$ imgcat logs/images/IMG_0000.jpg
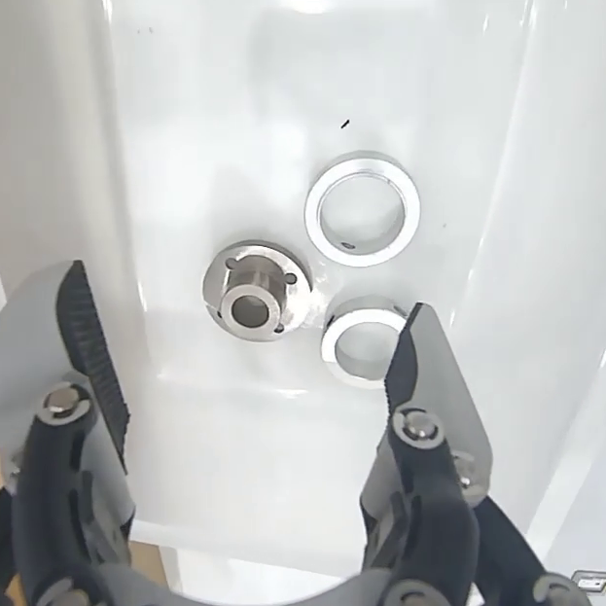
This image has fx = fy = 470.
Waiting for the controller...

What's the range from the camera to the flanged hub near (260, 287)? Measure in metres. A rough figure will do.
0.22 m

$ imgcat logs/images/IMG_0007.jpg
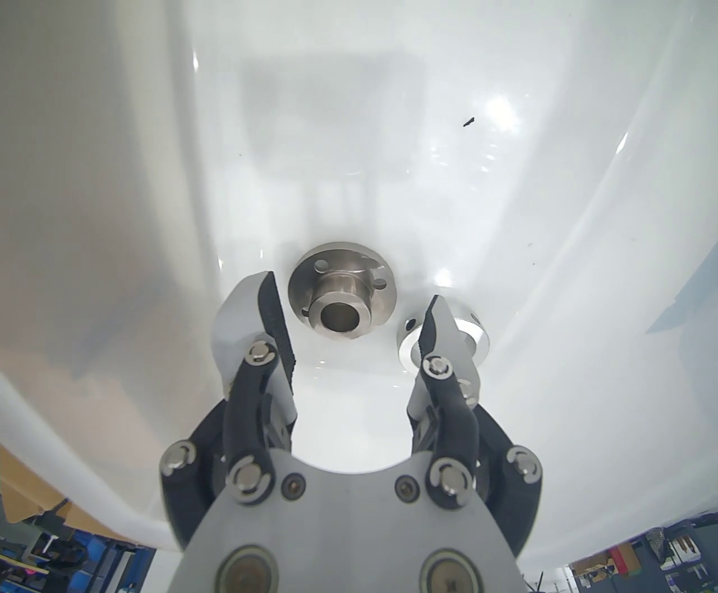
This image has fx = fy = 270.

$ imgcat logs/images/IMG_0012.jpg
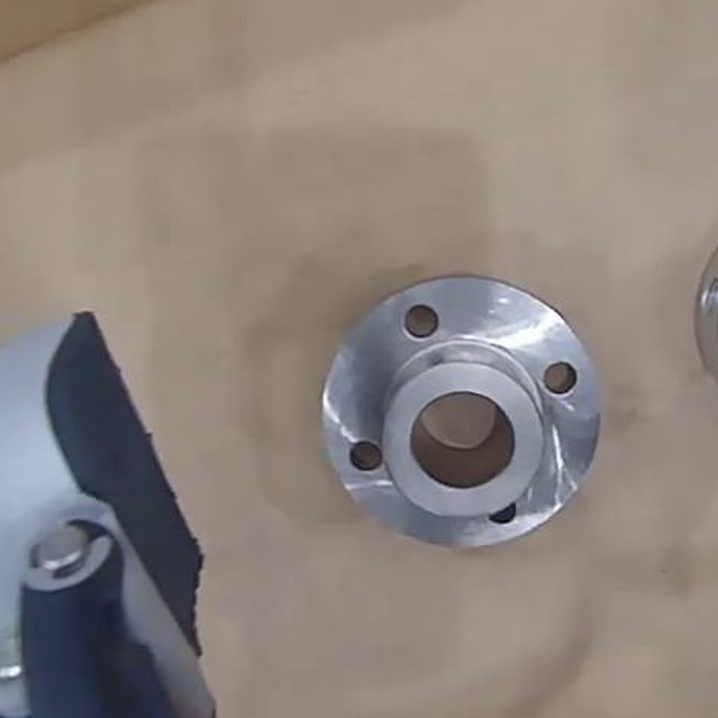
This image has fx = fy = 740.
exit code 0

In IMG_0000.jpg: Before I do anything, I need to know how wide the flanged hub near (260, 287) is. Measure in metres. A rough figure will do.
0.06 m

